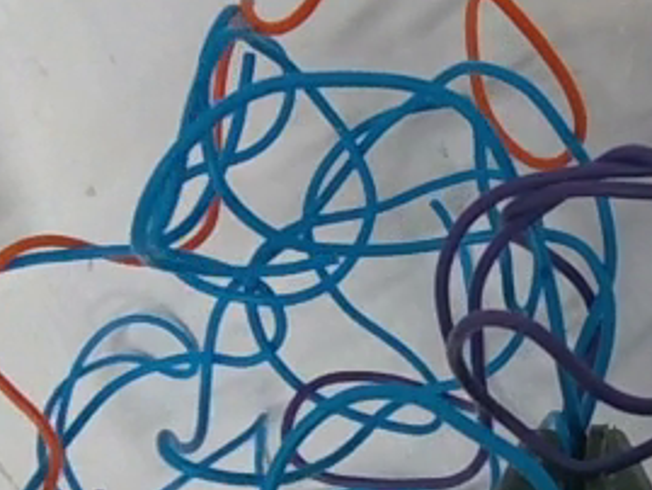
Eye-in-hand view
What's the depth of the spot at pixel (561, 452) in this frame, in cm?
around 12.8 centimeters
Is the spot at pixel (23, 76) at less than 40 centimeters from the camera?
yep
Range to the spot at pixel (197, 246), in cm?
around 24.5 centimeters
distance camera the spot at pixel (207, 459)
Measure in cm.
around 25.8 centimeters
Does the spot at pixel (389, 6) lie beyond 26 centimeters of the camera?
nope
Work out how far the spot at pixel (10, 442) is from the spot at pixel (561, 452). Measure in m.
around 0.203 meters
